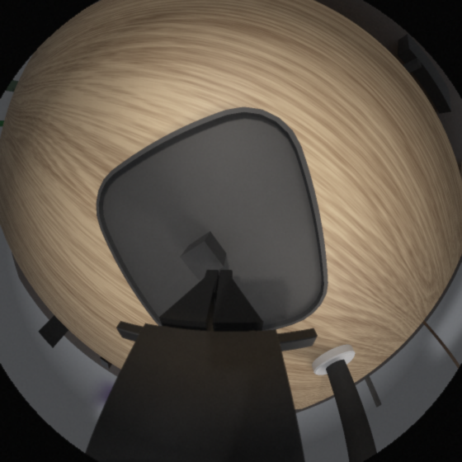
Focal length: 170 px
I need to line up with the spot at pixel (97, 112). How far sideways, in inches?
6.1 inches to the left.
In the end effector's frame, what displacement reaches the cube at (204, 256), in inches?
0.5 inches to the left / 0.4 inches up / 0.6 inches forward.
In the camera's picture, would you move the gripper up or down to point at the spot at pixel (144, 92)?
Up.
In which lateral direction, left or right, does the spot at pixel (144, 92) sit relative to the gripper?
Left.
Tell me whether the spot at pixel (73, 228) or the tray at (228, 198) is closer to the end effector's fingertips.
The tray at (228, 198).
